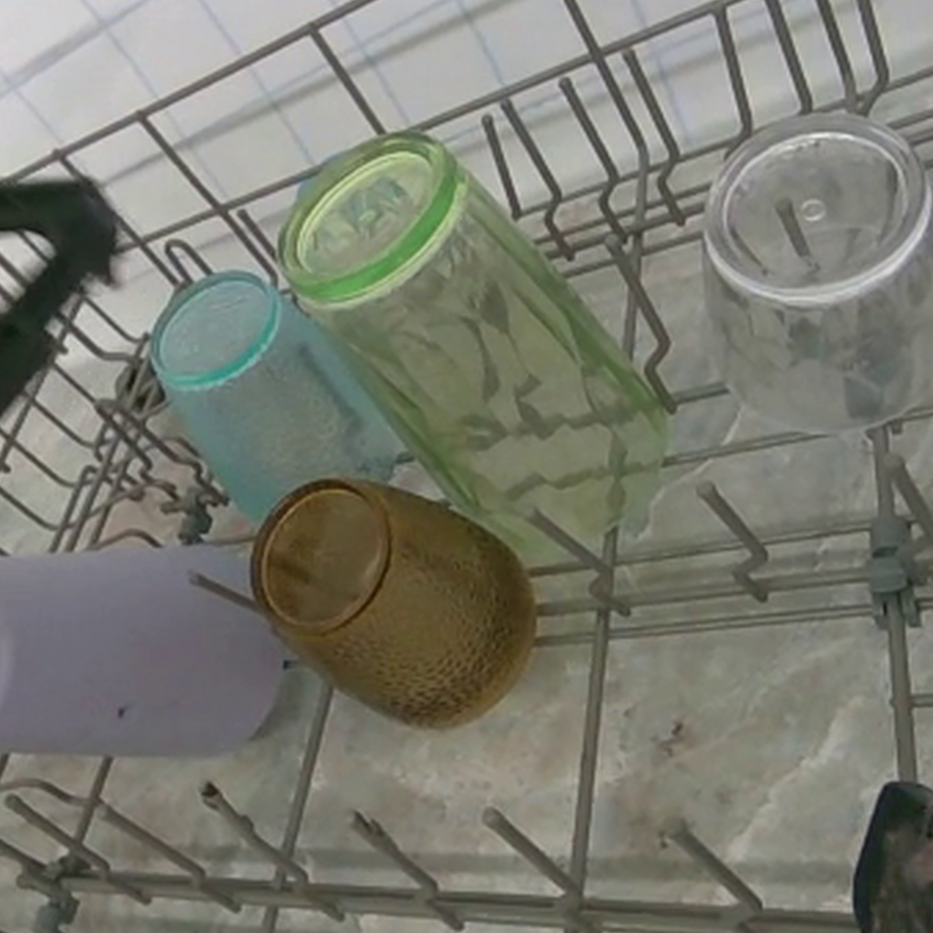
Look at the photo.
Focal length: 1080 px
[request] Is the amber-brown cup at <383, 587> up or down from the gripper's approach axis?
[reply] down
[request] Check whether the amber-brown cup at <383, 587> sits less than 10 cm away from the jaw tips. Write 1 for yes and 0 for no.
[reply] 0
